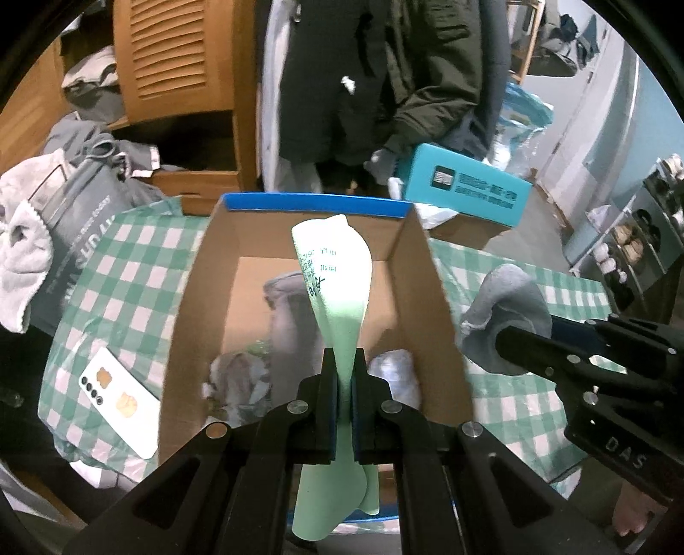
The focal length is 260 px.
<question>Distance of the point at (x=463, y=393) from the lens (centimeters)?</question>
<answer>Estimated at 17.1 cm.</answer>
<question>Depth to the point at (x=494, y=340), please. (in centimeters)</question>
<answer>Roughly 12.2 cm from the viewpoint.</answer>
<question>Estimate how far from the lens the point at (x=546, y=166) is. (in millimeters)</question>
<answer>That's 1312 mm.</answer>
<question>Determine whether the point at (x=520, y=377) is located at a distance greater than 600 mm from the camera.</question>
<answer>No.</answer>
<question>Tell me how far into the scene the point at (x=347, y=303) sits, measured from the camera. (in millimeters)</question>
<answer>It's 114 mm away.</answer>
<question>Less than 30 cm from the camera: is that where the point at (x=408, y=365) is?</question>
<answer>Yes.</answer>
